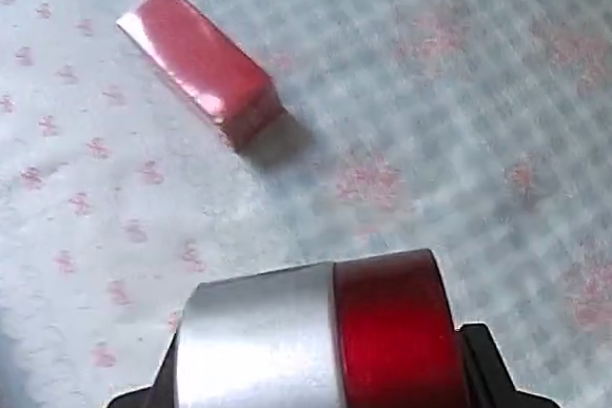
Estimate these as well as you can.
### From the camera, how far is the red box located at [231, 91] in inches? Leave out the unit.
14

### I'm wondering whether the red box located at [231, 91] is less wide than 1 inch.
no

